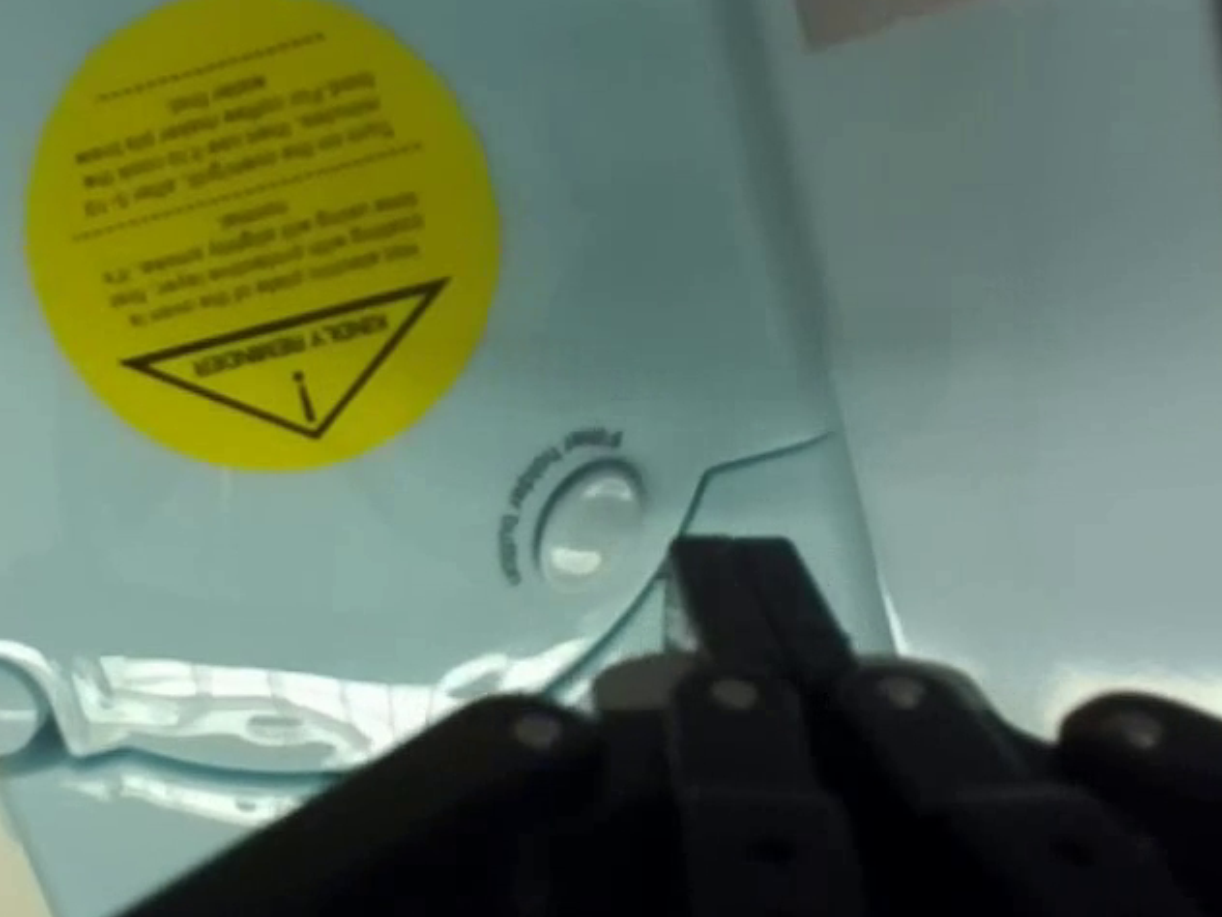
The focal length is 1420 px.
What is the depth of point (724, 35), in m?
0.182
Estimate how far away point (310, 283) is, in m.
0.191
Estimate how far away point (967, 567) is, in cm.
20.4
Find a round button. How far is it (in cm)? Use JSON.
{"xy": [598, 502], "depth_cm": 19.8}
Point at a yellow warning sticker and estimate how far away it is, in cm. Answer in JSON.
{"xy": [263, 211], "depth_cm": 18.9}
